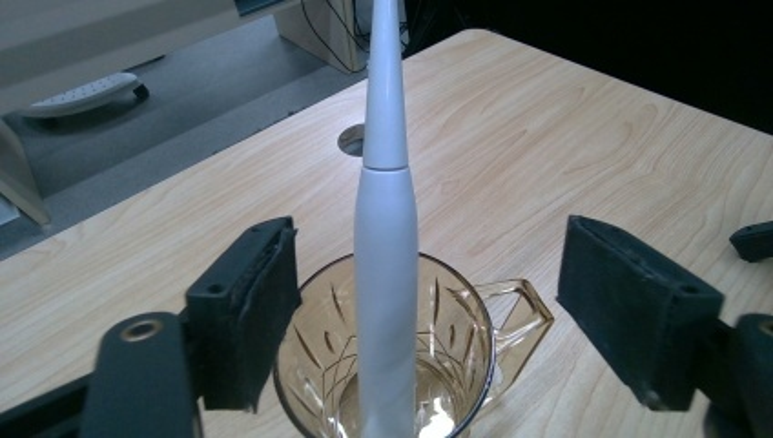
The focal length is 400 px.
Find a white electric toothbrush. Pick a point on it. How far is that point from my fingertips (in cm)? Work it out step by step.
Where the fingertips would meet: at (420, 245), depth ≈ 11.4 cm
White electric toothbrush: at (385, 214), depth ≈ 12.9 cm
Ahead = object depth - fingertip depth = 12.9 - 11.4 = 1.5 cm
Right of the fingertips ≈ -1.0 cm
Down from the fingertips ≈ -0.9 cm
Distance = √(ahead² + right² + down²) = √(1.5² + (-1.0)² + (-0.9)²) = 2.0 cm
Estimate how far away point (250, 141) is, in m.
0.380
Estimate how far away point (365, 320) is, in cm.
14.5
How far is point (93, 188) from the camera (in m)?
1.245
